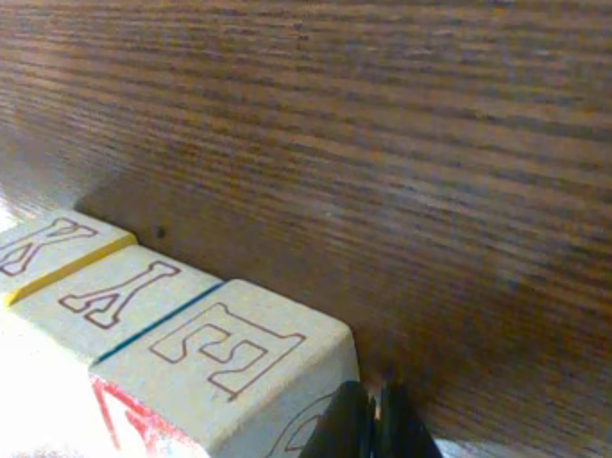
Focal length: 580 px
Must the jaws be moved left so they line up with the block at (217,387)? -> Yep
